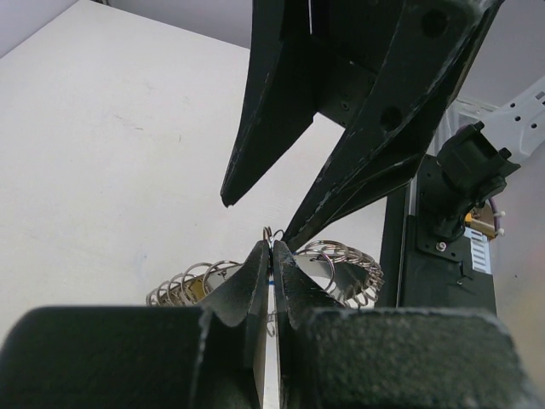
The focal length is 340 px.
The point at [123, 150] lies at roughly 50.4 cm from the camera.
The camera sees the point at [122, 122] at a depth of 53.3 cm.
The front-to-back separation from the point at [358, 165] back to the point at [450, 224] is 36.8 cm.
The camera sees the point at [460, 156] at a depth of 43.4 cm.
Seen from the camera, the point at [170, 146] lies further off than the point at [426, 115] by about 37.9 cm.
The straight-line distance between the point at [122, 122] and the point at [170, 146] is 9.3 cm.
